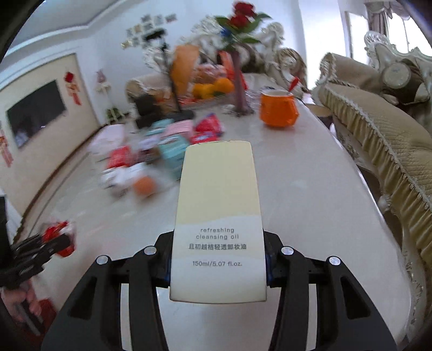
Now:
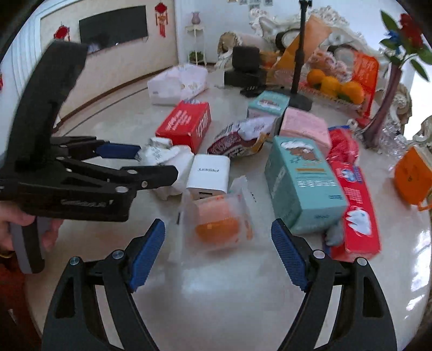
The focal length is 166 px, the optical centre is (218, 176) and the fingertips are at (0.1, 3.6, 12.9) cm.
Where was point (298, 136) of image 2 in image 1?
[171, 136]
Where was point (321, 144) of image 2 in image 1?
[183, 133]
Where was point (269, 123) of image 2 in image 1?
[156, 138]
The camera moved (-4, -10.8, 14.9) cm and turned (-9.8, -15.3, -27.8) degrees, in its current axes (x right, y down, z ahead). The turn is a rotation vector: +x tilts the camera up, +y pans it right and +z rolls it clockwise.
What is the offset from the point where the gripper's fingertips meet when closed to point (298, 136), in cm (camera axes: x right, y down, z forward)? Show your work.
Same point in image 1: (171, 136)
Lens distortion: too large to triangulate
Depth ≈ 16.8 cm
Right of the camera ≈ 9.0 cm
Down from the camera ≈ -4.6 cm
Offset = (right, down, depth) - fingertips = (9.0, -4.6, 16.8) - (0.1, 3.6, 12.9) = (8.9, -8.2, 3.9) cm
Between the fingers? no
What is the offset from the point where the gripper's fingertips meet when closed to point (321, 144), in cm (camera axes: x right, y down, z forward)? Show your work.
Same point in image 1: (183, 133)
Lens distortion: too large to triangulate
Depth ≈ 15.8 cm
Right of the camera ≈ 11.6 cm
Down from the camera ≈ -3.6 cm
Offset = (right, down, depth) - fingertips = (11.6, -3.6, 15.8) - (0.1, 3.6, 12.9) = (11.5, -7.2, 2.9) cm
Between the fingers? no
